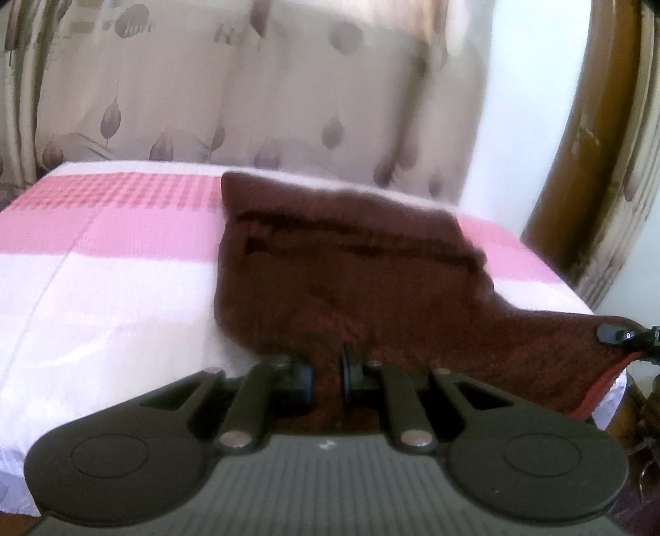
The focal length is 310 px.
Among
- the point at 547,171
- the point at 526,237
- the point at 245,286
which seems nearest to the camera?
the point at 245,286

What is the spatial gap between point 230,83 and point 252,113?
3.21 inches

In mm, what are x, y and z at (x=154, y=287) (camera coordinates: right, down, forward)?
(-173, 12, 275)

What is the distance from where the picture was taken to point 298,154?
644mm

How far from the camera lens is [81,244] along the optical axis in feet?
0.953

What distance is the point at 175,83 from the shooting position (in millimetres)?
478

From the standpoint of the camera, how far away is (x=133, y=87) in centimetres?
45.3

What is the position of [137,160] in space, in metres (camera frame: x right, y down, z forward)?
(-0.419, -0.251, 0.552)

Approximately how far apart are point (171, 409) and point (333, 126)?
66.3 centimetres

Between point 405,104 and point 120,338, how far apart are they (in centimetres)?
69.2

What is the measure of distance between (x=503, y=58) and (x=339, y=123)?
1.649ft

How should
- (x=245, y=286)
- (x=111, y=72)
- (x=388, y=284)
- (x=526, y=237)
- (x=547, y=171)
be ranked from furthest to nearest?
(x=526, y=237), (x=547, y=171), (x=111, y=72), (x=388, y=284), (x=245, y=286)

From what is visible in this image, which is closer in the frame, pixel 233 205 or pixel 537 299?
pixel 233 205

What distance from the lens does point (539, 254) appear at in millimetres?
1010

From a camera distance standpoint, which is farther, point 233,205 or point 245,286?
point 233,205

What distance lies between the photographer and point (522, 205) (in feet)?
2.861

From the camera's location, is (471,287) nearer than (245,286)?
No

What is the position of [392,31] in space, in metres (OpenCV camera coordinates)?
(0.139, -0.526, 0.506)

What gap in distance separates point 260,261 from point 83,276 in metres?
0.201

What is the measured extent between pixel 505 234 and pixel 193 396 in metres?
0.828

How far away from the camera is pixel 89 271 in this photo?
0.858ft

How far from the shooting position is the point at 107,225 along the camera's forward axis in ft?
1.098

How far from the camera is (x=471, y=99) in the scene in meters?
0.628
